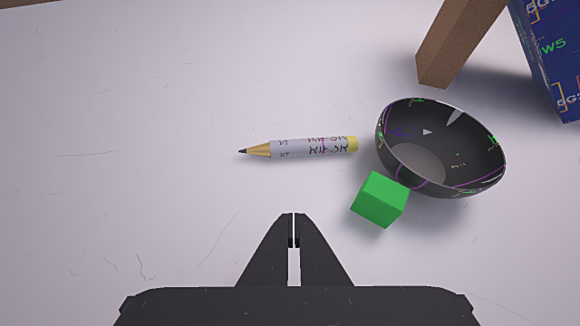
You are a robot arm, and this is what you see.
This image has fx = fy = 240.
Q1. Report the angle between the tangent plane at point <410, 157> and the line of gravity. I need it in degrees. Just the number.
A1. 90

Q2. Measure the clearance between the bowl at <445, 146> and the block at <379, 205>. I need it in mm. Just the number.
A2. 7

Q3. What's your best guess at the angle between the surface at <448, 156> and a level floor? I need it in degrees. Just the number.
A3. 40

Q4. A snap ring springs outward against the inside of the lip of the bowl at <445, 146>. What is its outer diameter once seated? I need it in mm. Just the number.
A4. 106

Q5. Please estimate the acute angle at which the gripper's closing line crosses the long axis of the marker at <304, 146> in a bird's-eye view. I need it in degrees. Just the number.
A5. 9

